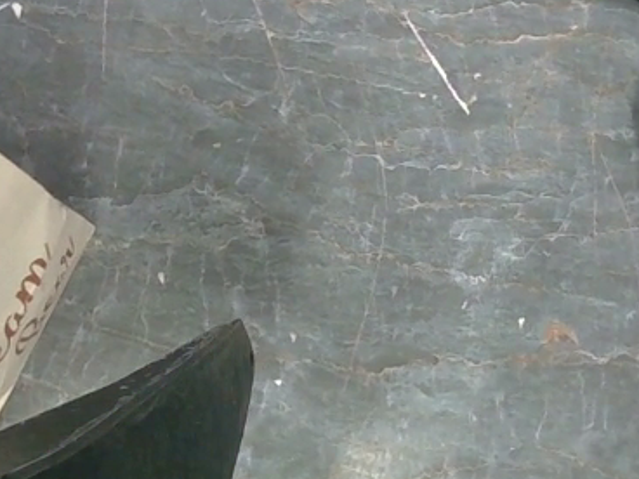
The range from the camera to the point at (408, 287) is 40.4 cm.
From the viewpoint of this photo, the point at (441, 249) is 40.8 cm away.
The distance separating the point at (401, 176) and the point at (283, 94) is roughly 7.7 cm.
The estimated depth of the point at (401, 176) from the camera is 41.4 cm.
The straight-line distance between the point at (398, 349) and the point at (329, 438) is 5.8 cm.
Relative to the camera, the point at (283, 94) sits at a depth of 42.1 cm.
